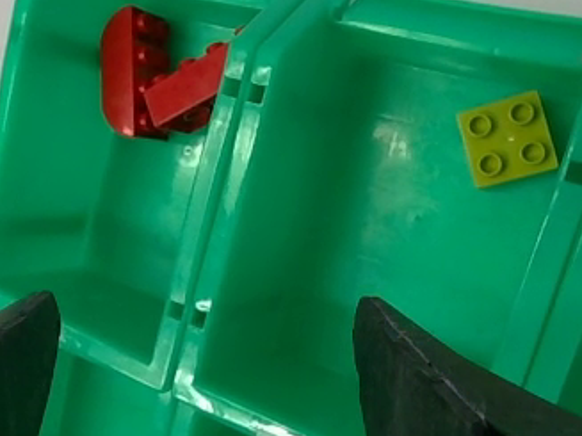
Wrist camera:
> what's the real distance the spot at <248, 419> to the spot at <317, 141>
120 mm
> How far would I have to move to get from the spot at <492, 180> to the spot at <175, 27> in a straight line?
172 mm
> Say how far the spot at <68, 111> is from the spot at <474, 59>.
188 mm
> What's the range from the camera to the spot at <248, 419>?
264 mm
> Which is at less depth: the spot at <68, 111> or the spot at <492, 180>?
the spot at <492, 180>
